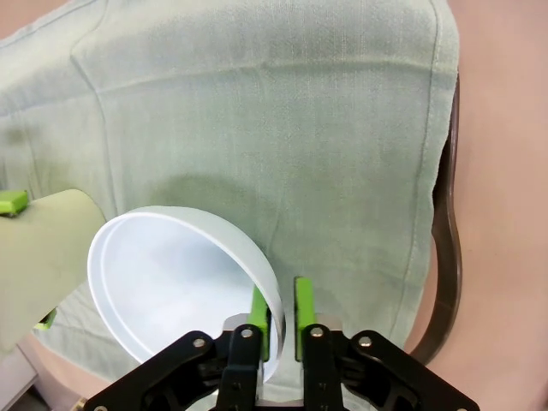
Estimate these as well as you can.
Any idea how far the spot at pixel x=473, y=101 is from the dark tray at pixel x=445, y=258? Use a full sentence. The distance of the spot at pixel x=473, y=101 from the dark tray at pixel x=445, y=258 is about 7.9 centimetres.
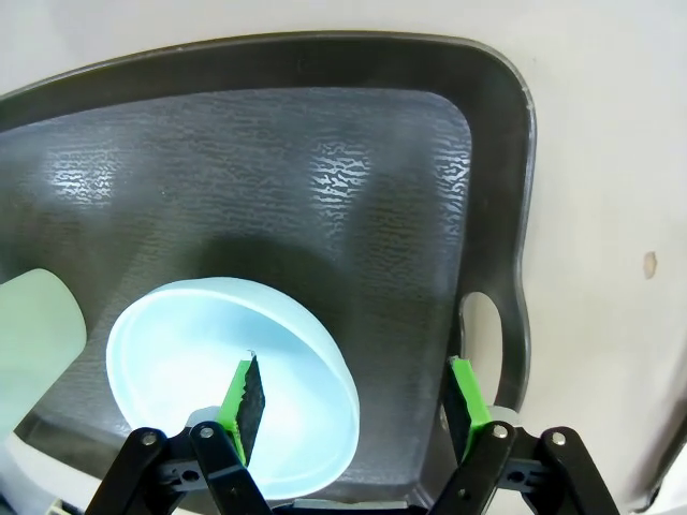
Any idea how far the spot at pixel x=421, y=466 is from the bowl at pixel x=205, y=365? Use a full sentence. The distance of the spot at pixel x=421, y=466 from the bowl at pixel x=205, y=365 is about 14.6 centimetres.
